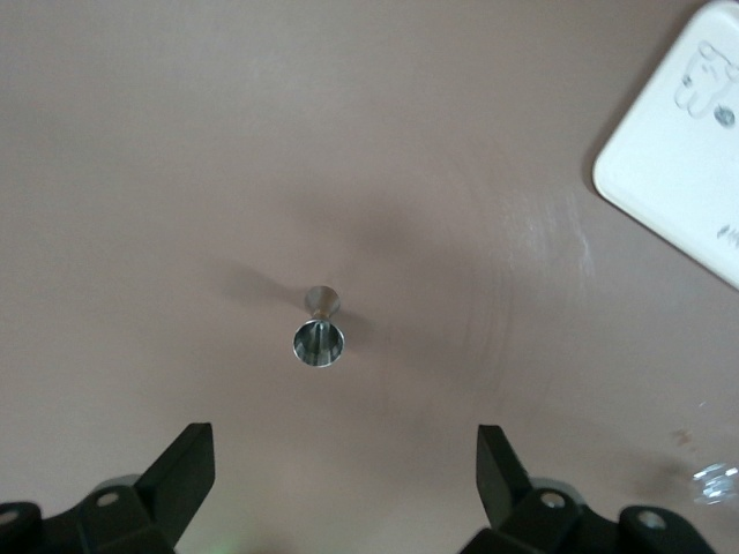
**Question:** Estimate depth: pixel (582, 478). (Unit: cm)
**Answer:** 63.1 cm

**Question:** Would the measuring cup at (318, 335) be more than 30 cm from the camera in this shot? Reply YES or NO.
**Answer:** YES

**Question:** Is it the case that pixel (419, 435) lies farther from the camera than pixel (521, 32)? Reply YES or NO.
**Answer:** YES

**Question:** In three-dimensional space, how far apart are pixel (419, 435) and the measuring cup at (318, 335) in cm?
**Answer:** 25.0 cm

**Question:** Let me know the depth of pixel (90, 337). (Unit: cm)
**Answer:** 51.3 cm

